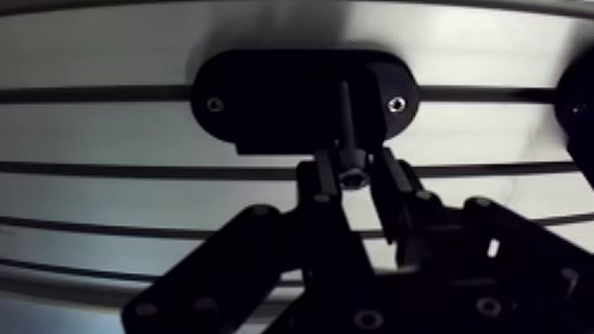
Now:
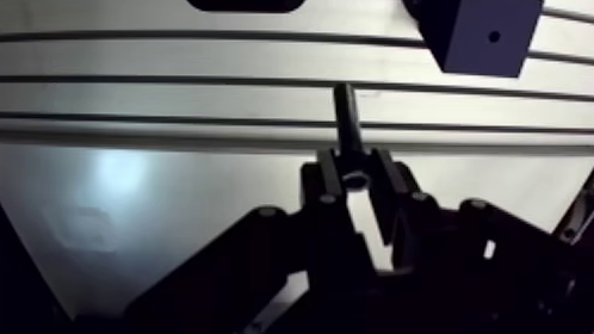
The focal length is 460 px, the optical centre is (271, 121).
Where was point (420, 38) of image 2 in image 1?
[570, 160]
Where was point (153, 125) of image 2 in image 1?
hidden
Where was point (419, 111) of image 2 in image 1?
hidden
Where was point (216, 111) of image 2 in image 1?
hidden
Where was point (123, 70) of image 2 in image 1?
[108, 220]
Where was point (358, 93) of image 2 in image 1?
hidden
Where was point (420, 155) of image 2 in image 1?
hidden
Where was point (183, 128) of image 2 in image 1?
hidden
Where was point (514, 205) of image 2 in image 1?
out of view
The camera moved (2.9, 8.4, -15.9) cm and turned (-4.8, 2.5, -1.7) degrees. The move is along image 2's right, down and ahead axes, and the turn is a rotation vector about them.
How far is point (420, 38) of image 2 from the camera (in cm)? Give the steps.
Same point in image 1: (570, 160)
Lens distortion: too large to triangulate
Depth by eye ≈ 40.5 cm
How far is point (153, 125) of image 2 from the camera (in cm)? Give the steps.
Same point in image 1: hidden, so can't triangulate
Depth by eye ≈ 47.1 cm
